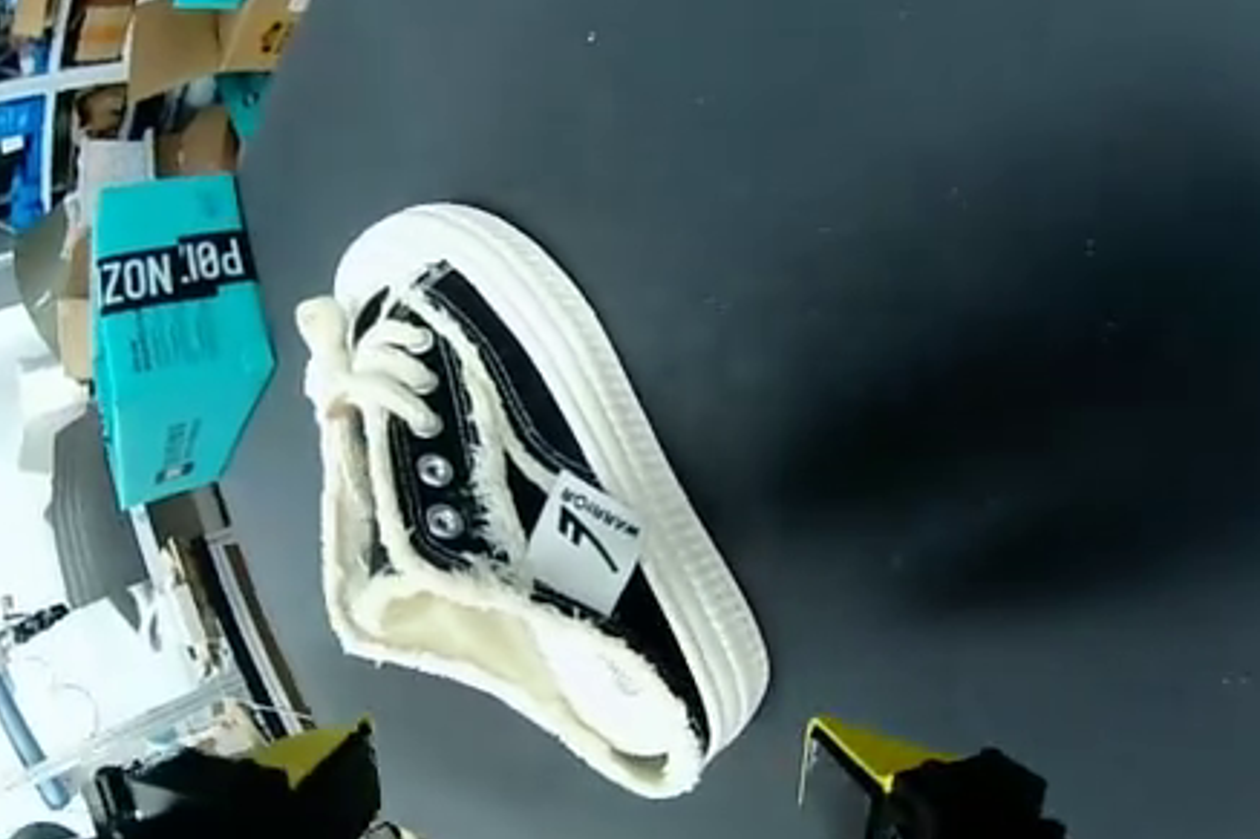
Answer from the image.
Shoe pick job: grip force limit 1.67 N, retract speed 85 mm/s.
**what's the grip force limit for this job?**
1.67 N

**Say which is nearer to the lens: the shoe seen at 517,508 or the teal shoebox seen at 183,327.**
The shoe.

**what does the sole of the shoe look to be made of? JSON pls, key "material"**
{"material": "rubber"}

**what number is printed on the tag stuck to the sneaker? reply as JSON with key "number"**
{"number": 7}

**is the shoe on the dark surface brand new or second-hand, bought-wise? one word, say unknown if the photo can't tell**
Unknown

